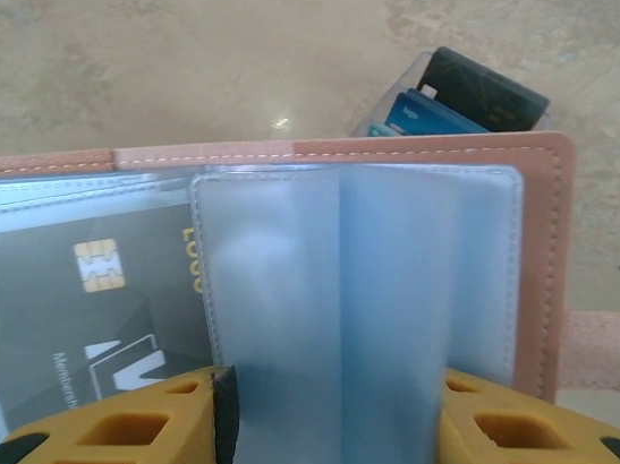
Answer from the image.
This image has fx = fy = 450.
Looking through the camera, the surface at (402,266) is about 8.4cm away.
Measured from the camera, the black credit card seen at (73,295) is 9.7cm away.
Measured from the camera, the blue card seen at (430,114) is 30.4cm away.
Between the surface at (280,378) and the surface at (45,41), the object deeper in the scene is the surface at (45,41).
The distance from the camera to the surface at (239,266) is 8.8cm.
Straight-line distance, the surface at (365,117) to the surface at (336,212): 31.3cm.
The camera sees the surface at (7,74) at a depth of 48.3cm.
